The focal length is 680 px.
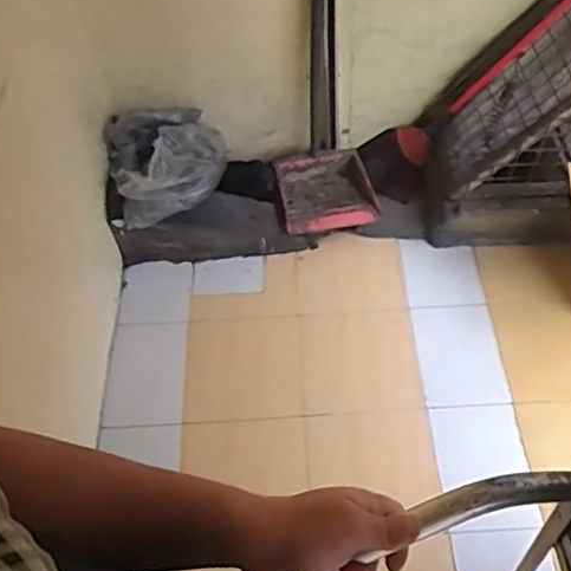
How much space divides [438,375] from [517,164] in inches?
23.43

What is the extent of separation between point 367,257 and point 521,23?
0.74 metres

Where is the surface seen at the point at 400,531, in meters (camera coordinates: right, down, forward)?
(0.089, 0.190, 0.526)

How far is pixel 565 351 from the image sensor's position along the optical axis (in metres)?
1.74

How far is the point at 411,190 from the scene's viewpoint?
2.10 metres

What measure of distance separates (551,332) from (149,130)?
118.0cm

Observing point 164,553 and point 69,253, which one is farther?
point 69,253

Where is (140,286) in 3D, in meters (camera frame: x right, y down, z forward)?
(-0.391, 0.003, 1.844)

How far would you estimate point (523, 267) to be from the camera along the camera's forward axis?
6.062ft

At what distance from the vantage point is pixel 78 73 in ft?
5.12

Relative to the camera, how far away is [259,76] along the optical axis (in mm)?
1797

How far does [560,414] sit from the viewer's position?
5.413 ft

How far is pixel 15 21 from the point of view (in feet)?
3.93

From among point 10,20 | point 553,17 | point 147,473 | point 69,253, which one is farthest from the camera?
point 553,17

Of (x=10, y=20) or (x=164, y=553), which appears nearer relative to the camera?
(x=164, y=553)

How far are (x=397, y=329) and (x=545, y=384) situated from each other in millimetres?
392

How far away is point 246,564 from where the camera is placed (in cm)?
51.5

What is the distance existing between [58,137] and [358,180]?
0.86 metres

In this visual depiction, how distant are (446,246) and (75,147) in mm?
1006

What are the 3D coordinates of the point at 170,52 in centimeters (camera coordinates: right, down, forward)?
(-29.0, -59.0, 171.6)

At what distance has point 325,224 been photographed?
188.2 centimetres

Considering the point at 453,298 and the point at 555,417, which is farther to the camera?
the point at 453,298

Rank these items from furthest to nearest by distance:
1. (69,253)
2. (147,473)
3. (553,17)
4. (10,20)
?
(553,17), (69,253), (10,20), (147,473)
